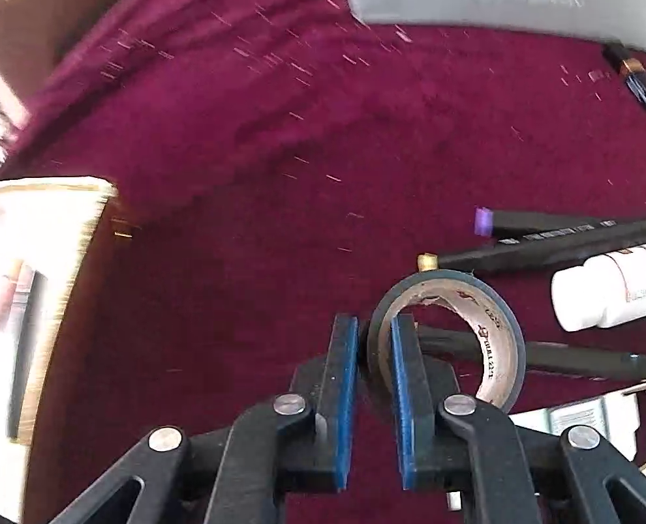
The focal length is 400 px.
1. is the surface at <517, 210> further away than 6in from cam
yes
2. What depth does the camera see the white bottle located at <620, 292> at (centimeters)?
14.6cm
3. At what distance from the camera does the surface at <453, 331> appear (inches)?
7.3in
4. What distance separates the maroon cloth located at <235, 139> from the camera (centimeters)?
28.5cm
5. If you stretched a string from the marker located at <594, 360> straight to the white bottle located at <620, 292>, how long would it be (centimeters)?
3.5cm
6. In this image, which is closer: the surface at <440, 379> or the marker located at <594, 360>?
the surface at <440, 379>
